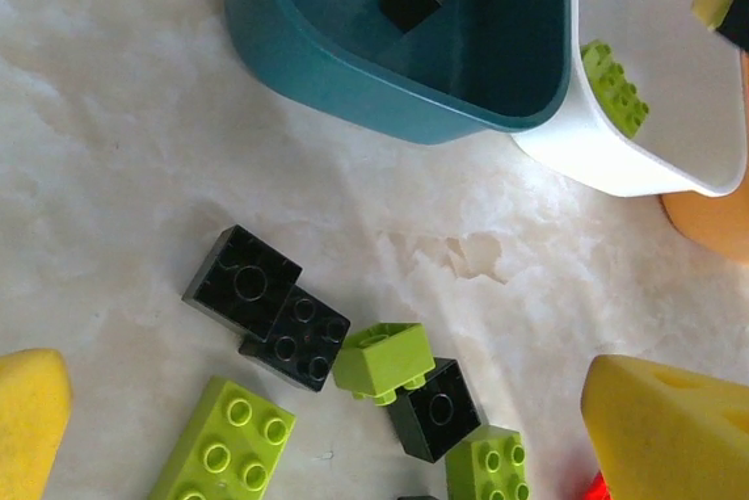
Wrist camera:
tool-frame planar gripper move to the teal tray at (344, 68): right 0.3 inches, up 1.2 inches
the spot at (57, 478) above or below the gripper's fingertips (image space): below
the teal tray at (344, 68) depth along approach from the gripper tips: 4.6 inches
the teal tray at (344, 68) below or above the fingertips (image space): above
